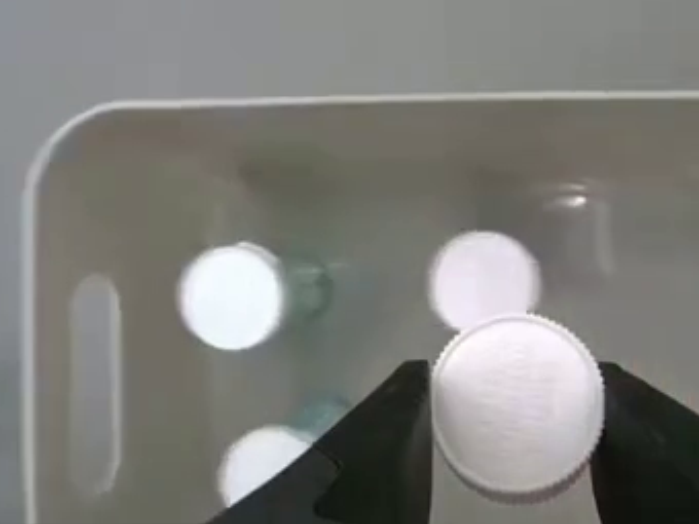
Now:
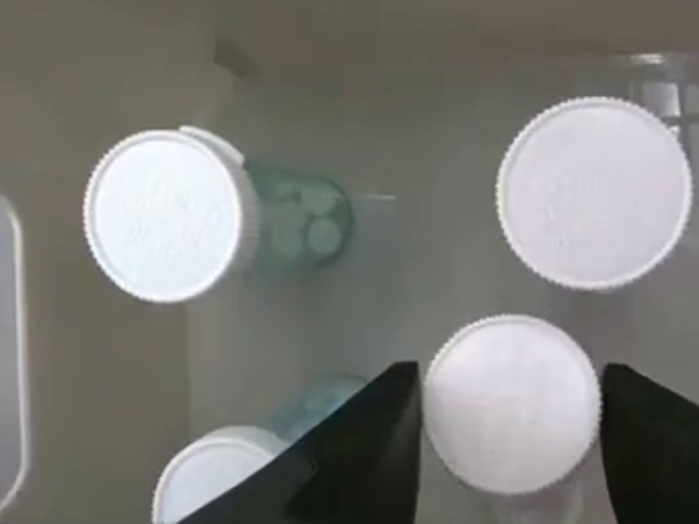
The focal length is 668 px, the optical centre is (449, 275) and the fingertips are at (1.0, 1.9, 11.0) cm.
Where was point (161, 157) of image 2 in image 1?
[227, 262]
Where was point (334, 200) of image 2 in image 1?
[319, 273]
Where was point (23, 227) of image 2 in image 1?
[120, 299]
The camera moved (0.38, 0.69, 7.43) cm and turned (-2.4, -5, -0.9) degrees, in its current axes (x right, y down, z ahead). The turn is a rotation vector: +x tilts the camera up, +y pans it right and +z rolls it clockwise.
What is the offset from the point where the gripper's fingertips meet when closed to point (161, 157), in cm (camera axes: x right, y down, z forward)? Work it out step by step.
Same point in image 1: (227, 262)
Lens distortion: small
With the camera's turn undone = (227, 262) rotated by (2.4, 5, 0.9) degrees = (290, 232)
Shift in x = 290 - 161 = 129 px
Pixels from centre = 290 - 449 = -159 px
Depth = (focal length * move right - pixels from centre * move ahead) / shift = (668 * 0.38 - (-159) * 7.43) / 129 = (253.84 - (-1181.37)) / 129 = 1435.21 / 129 = 11.1 cm
Right of the camera = (x - centre x) * depth / focal length = (161 - 449) * 11.1 / 668 = -4.8 cm
Down from the camera = (y - centre y) * depth / focal length = (157 - 275) * 11.1 / 668 = -2.0 cm
Offset = (right, down, depth) - fingertips = (-4.8, -2.0, 11.1) - (1.0, 1.9, 11.0) = (-5.8, -3.9, 0.1) cm
Between the fingers? no
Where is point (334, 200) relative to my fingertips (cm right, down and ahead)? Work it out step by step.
Same point in image 1: (319, 273)
Lens distortion: small
With the camera's turn undone = (319, 273) rotated by (2.4, 5, 0.9) degrees = (379, 244)
Shift in x = 379 - 334 = 45 px
Pixels from centre = 379 - 449 = -70 px
Depth = (focal length * move right - pixels from centre * move ahead) / shift = (668 * 0.38 - (-70) * 7.43) / 45 = (253.84 - (-520.1)) / 45 = 773.94 / 45 = 17.2 cm
Right of the camera = (x - centre x) * depth / focal length = (334 - 449) * 17.2 / 668 = -3.0 cm
Down from the camera = (y - centre y) * depth / focal length = (200 - 275) * 17.2 / 668 = -1.9 cm
Offset = (right, down, depth) - fingertips = (-3.0, -1.9, 17.2) - (1.0, 1.9, 11.0) = (-4.0, -3.8, 6.2) cm
Between the fingers? no
